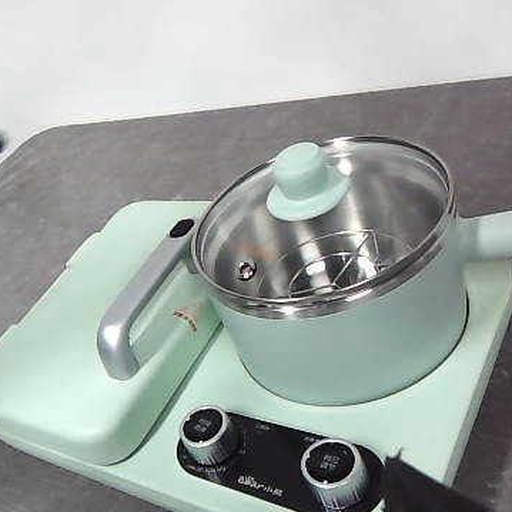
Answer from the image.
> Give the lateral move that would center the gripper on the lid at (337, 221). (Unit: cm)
Right: 10.2 cm.
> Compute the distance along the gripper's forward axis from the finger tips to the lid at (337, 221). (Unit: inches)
10.7 in.
